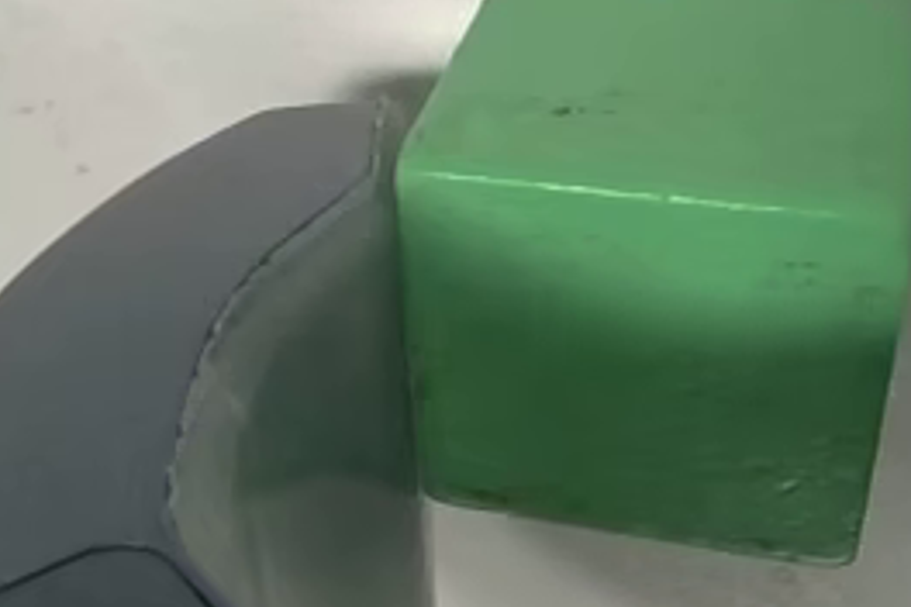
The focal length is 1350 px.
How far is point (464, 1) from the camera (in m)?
0.143
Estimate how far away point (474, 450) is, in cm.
12.0
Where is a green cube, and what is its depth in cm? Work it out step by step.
Pixel: (660, 167)
Opposite edges: (403, 234), (908, 276)
Size in pixels = sqrt((908 - 403)**2 + (276 - 234)**2) = 507 px
Actual size ~ 3.9 cm
Depth = focal length * actual size / size in pixels = 1350 * 3.9 / 507 = 10.4 cm
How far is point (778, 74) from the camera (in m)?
0.114
